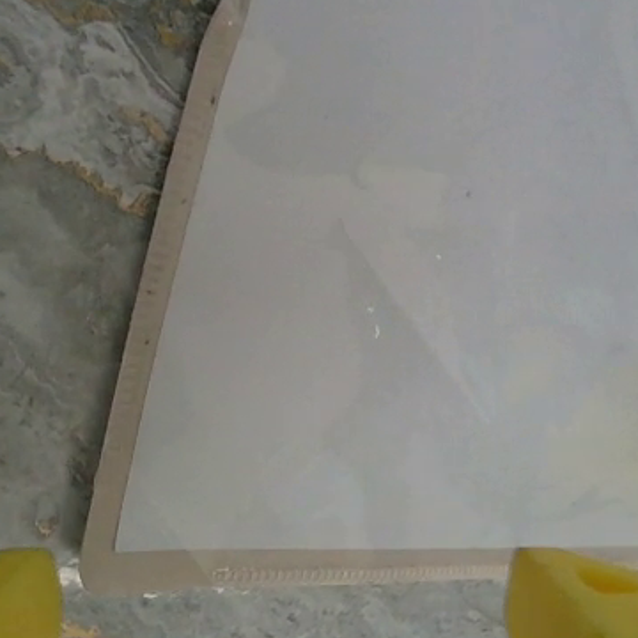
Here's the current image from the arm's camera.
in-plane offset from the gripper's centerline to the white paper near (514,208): 5 centimetres to the right, 3 centimetres up
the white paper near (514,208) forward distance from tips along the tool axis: 8 centimetres
